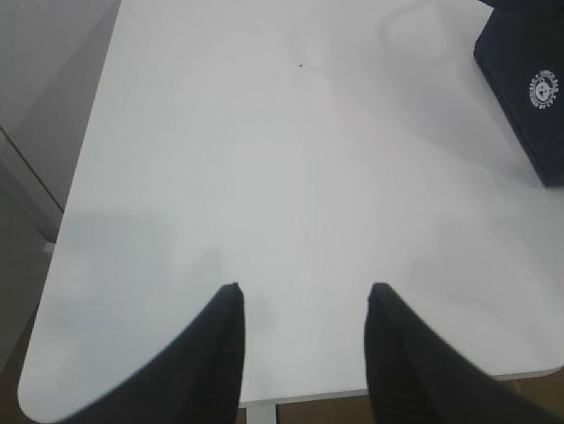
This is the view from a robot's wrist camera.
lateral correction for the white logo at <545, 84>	right: 22.0 centimetres
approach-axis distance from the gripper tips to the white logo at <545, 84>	33.1 centimetres
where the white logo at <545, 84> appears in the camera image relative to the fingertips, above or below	above
